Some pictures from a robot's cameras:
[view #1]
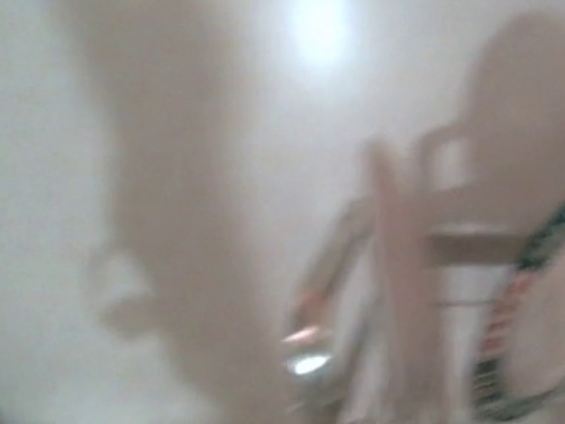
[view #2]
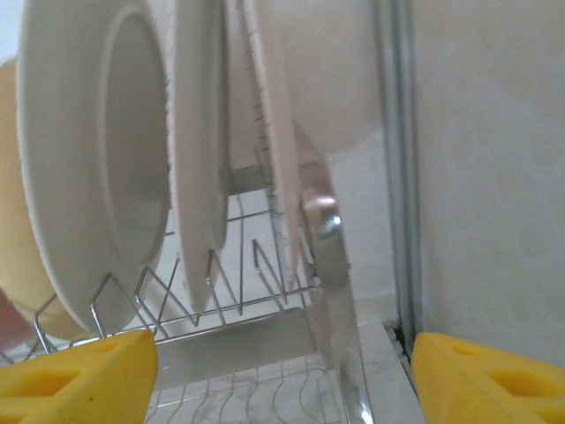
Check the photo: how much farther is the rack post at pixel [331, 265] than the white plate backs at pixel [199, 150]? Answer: The rack post at pixel [331, 265] is farther by 6.0cm.
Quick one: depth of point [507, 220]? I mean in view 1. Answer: Point [507, 220] sits about 54.4cm away.
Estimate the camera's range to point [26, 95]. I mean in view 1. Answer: Close to 67.9cm.
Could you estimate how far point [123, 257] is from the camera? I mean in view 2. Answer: I'd say 19.9cm.
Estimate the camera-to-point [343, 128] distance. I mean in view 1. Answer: It's 56.4cm away.
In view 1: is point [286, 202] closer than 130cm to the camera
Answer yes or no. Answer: yes
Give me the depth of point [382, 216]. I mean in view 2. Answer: Looks like 51.1cm.
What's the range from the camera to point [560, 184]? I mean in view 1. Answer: About 51.4cm from the camera.
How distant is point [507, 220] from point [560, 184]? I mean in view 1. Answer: 5.6cm or so.
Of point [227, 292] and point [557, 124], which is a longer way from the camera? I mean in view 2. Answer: It would be point [227, 292].
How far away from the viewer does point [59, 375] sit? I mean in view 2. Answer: That's 7.1cm.
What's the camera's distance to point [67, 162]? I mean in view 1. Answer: Roughly 69.8cm from the viewpoint.
